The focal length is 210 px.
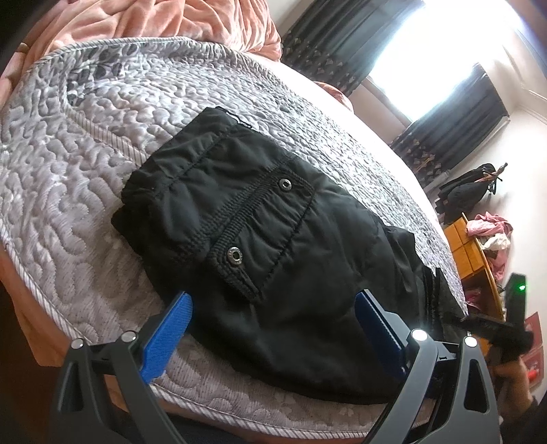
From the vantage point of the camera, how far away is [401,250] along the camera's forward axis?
0.805 feet

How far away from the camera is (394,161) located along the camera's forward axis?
1021mm

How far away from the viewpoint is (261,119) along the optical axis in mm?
314

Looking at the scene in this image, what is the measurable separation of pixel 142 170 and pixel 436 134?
3745mm

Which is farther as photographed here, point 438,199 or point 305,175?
point 438,199

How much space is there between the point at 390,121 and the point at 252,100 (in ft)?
10.540

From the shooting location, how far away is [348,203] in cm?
22.0

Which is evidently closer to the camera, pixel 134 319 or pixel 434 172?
pixel 134 319

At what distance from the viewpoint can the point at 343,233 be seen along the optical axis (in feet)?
0.629

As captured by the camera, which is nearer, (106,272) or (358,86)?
(106,272)

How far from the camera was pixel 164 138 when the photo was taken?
0.182m

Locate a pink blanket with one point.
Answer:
[154,20]

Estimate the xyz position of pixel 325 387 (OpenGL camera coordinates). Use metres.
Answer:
(0.041, -0.122, -0.127)

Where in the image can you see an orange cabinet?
[475, 259]

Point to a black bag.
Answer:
(468, 191)

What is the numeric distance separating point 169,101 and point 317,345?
1.056ft

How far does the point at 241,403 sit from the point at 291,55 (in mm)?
3371

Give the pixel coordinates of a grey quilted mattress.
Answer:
[85, 170]

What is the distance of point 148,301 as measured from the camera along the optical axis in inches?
4.61

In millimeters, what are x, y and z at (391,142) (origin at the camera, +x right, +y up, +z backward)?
(1893, 1437, -2748)

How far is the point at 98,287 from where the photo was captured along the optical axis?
10.0cm
